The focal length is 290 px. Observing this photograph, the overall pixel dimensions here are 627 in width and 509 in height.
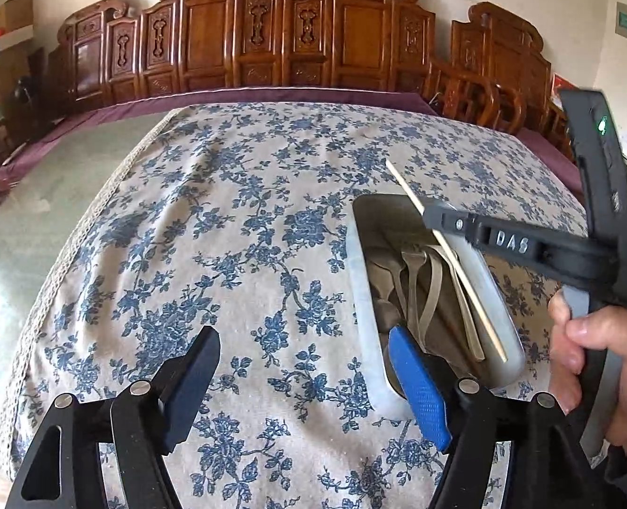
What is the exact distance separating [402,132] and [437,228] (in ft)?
1.414

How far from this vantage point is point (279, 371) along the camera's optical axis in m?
0.215

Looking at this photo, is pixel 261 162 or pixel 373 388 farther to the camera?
pixel 261 162

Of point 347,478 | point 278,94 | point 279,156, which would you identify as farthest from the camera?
point 278,94

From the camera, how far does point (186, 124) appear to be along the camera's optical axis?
1.677ft

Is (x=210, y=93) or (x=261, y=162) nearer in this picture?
(x=261, y=162)

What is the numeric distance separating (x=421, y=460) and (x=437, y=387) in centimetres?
15.3

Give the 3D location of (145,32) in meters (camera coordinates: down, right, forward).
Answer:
(-1.083, -0.807, 0.910)

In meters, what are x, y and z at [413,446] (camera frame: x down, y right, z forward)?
(0.146, 0.077, 0.175)

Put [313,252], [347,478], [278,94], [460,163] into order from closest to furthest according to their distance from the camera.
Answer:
[347,478] < [313,252] < [460,163] < [278,94]

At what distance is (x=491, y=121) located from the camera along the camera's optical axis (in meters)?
0.738

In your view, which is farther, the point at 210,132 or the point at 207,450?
the point at 210,132

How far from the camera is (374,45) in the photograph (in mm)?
1037

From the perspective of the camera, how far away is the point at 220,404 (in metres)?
0.191

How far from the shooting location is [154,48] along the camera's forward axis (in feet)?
3.173

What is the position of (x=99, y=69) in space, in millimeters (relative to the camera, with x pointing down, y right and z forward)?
(-983, -1120, 967)

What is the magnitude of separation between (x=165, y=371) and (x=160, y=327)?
7.05 inches

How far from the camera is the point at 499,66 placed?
40.70 inches

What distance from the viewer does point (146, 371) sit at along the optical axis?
0.197 metres

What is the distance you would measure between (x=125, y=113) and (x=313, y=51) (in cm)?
87.1

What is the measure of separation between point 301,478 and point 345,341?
0.119m

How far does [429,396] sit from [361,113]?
2.148 feet

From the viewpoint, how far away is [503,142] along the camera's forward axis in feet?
2.050
